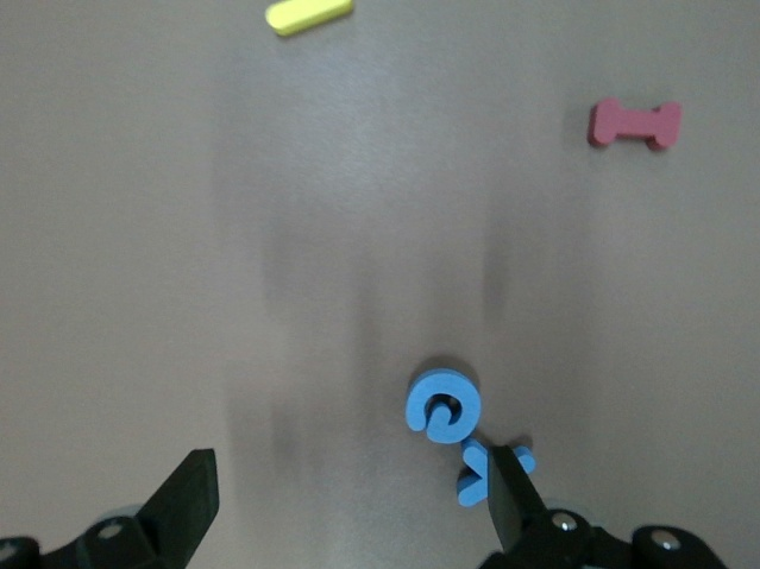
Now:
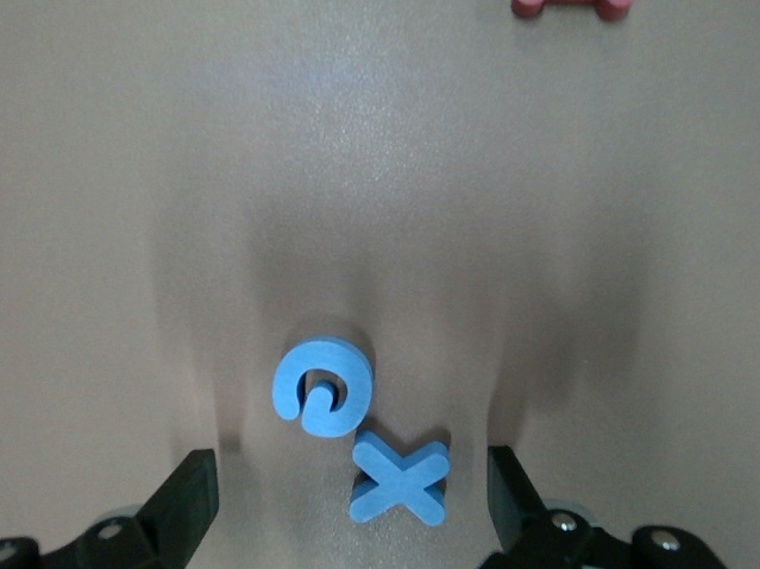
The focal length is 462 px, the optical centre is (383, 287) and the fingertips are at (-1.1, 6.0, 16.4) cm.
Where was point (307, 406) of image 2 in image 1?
[431, 421]
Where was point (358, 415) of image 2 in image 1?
[469, 427]
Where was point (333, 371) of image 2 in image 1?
[452, 395]
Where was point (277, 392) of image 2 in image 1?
[409, 411]
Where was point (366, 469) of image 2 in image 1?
[473, 467]
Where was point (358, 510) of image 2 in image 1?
[466, 497]
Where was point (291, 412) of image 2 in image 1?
[420, 425]
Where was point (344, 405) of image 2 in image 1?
[459, 420]
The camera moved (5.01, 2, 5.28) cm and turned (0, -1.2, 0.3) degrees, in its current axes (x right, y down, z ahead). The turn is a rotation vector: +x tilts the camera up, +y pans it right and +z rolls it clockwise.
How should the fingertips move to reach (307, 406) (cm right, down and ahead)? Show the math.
Match in image 1: (431, 421)
Lens distortion: small
With the camera's turn undone = (431, 421) rotated by (0, 1.2, -0.3) degrees = (442, 421)
Parallax in x = 442 - 307 = 135 px
Pixels from centre = 442 - 383 = 59 px
Depth = (focal length * move right - pixels from centre * move ahead) / parallax = (462 * 5.01 - 59 * 5.28) / 135 = (2314.62 - 311.52) / 135 = 2003.1 / 135 = 14.8 cm
Right of the camera = (x - centre x) * depth / focal length = (307 - 383) * 14.8 / 462 = -2.4 cm
Down from the camera = (y - centre y) * depth / focal length = (406 - 287) * 14.8 / 462 = 3.8 cm
Offset = (right, down, depth) - fingertips = (-2.4, 3.8, 14.8) - (-1.1, 6.0, 16.4) = (-1.3, -2.2, -1.6) cm
Would closing now pinch that exact spot? no
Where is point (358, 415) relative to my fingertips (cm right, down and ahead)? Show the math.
Match in image 1: (469, 427)
Lens distortion: small
With the camera's turn undone = (469, 427) rotated by (0, 1.2, -0.3) degrees = (480, 427)
Parallax in x = 480 - 358 = 122 px
Pixels from centre = 480 - 383 = 97 px
Depth = (focal length * move right - pixels from centre * move ahead) / parallax = (462 * 5.01 - 97 * 5.28) / 122 = (2314.62 - 512.16) / 122 = 1802.46 / 122 = 14.8 cm
Right of the camera = (x - centre x) * depth / focal length = (358 - 383) * 14.8 / 462 = -0.8 cm
Down from the camera = (y - centre y) * depth / focal length = (415 - 287) * 14.8 / 462 = 4.1 cm
Offset = (right, down, depth) - fingertips = (-0.8, 4.1, 14.8) - (-1.1, 6.0, 16.4) = (0.3, -1.9, -1.6) cm
Would closing now pinch that exact spot? no
